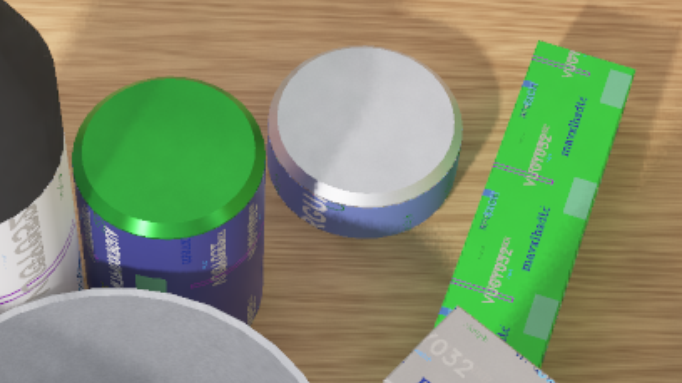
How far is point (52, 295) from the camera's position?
71.6 cm

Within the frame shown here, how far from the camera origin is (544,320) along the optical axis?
2.513ft

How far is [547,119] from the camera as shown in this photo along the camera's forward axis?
81.8 centimetres

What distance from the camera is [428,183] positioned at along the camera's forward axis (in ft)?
2.65

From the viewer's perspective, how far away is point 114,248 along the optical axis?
2.364 feet

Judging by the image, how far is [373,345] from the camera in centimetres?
80.3

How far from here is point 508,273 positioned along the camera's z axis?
2.548 feet
